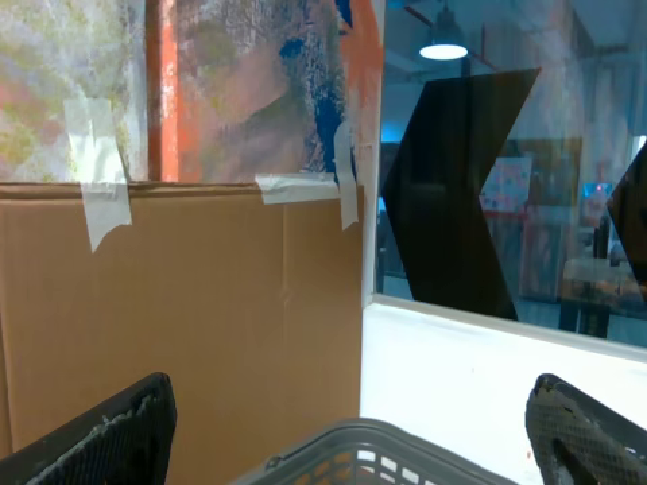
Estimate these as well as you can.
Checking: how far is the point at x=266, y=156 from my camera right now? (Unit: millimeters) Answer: 669mm or so.
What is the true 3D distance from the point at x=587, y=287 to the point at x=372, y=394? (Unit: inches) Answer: 18.4in
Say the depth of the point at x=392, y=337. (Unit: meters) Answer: Roughly 0.870m.
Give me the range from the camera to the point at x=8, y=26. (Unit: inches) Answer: I'd estimate 16.9in.
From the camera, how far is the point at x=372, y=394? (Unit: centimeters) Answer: Somewhere near 91.0cm.
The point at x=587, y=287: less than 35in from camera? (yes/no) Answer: yes
